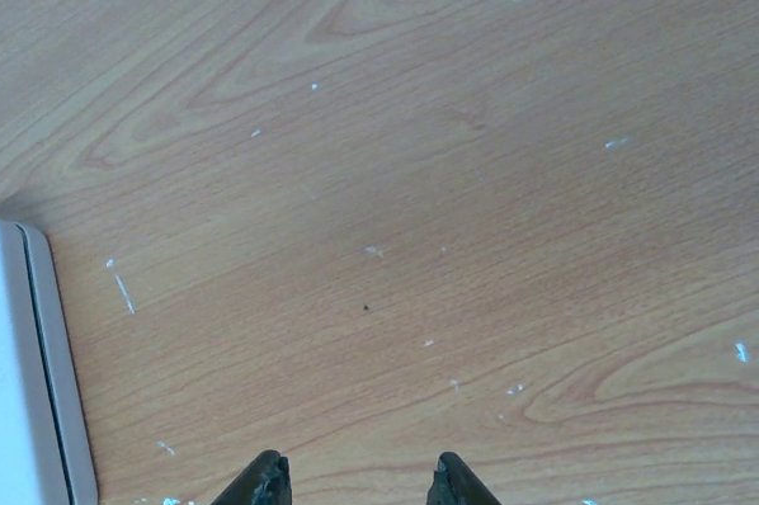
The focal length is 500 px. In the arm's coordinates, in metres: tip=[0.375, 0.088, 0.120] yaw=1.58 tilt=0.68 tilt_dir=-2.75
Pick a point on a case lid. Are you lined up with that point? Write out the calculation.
Case lid: pixel (6, 489)
Spot straight below the gripper: (441, 419)
Offset right in the image ≈ -0.192 m
Offset up in the image ≈ -0.032 m
Image right, in the arm's axes = (cos(yaw), sin(yaw)) = (cos(1.58), sin(1.58)) = (-0.009, 1.000)
Image up, in the arm's axes = (-sin(yaw), cos(yaw)) = (-1.000, -0.009)
Move = offset right · image right + offset up · image up = -0.192 · (-0.009, 1.000) + (-0.032) · (-1.000, -0.009) = (0.034, -0.192) m
New position = tip + move = (0.375, 0.088) + (0.034, -0.192) = (0.409, -0.104) m
Length of the move = √(0.034² + (-0.192)²) = 0.195 m
Lined up (within 0.02 m)? 0.195 ≥ 0.02, so no
